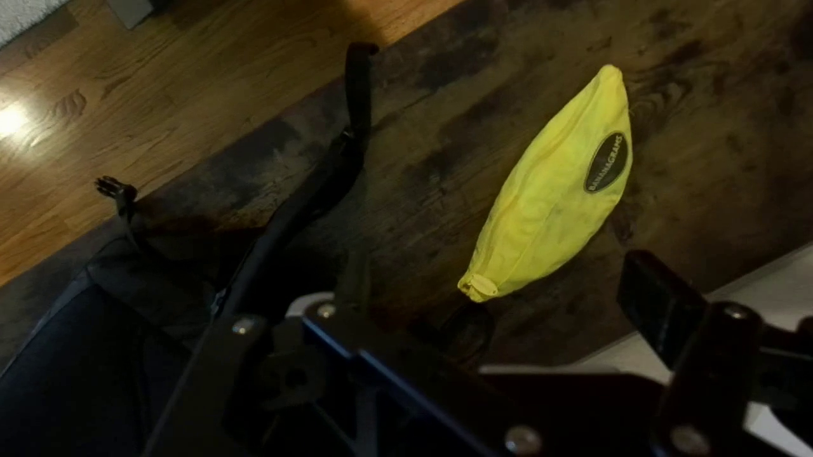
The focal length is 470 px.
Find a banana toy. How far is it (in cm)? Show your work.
Position in the image: (552, 196)
Edge pixels: (480, 302), (628, 98)
Size in pixels = √((628 - 480)² + (302 - 98)²) = 252 px
True size ≈ 19.9 cm
Distance = focal length × true size / size in pixels = 470 × 19.9 / 252 = 37.1 cm
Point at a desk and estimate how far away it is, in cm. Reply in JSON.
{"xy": [431, 209], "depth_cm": 42.2}
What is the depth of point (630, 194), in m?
0.423
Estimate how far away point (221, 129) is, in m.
1.138
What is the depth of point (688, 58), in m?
0.392
